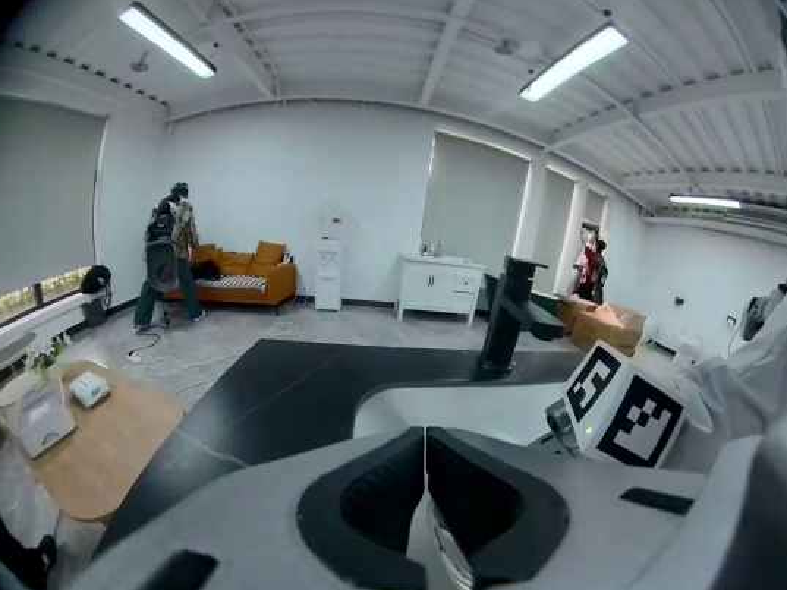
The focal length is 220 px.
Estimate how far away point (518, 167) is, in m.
2.646
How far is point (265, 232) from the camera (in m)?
2.354
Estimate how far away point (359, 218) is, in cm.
253.8
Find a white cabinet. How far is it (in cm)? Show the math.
Position in the image: (444, 286)
Edges: (397, 285), (479, 292)
Apparent size = sqrt((479 - 397)**2 + (292 - 285)**2) = 82 px
True size ~ 100.7 cm
Distance = focal length * true size / apparent size = 220 * 100.7 / 82 = 270.2 cm
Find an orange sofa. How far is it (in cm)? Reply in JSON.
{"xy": [239, 273], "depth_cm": 220.6}
